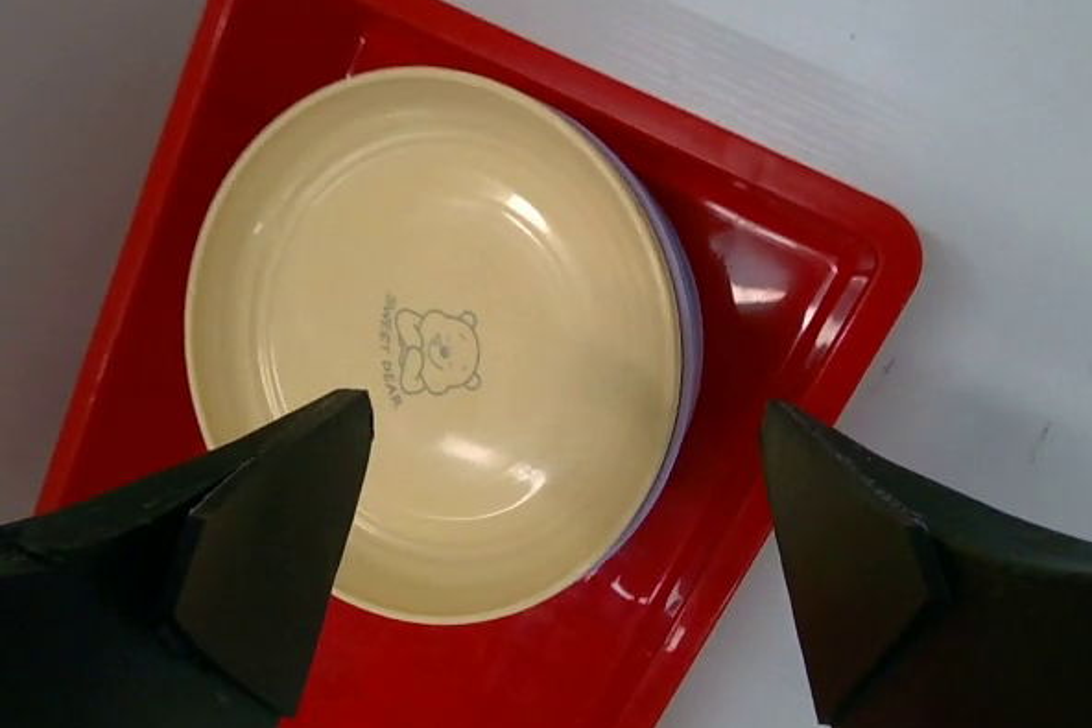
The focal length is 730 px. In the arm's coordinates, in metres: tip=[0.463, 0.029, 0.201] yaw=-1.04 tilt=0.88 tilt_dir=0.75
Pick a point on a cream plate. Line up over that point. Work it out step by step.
Cream plate: pixel (434, 345)
Going straight down, the gripper lands at: (642, 375)
Gap right in the picture ≈ -0.085 m
Gap up in the picture ≈ 0.007 m
Picture right, in the arm's axes = (cos(yaw), sin(yaw)) = (cos(-1.04), sin(-1.04)) = (0.506, -0.862)
Picture up, in the arm's axes = (-sin(yaw), cos(yaw)) = (0.862, 0.506)
Move = gap right × picture right + gap up × picture up = -0.085 × (0.506, -0.862) + 0.007 × (0.862, 0.506) = (-0.037, 0.077) m
Goal = tip + move = (0.463, 0.029) + (-0.037, 0.077) = (0.426, 0.106) m
Distance to move = √((-0.037)² + 0.077²) = 0.085 m
Already lined up (within 0.02 m)? 0.085 ≥ 0.02, so no
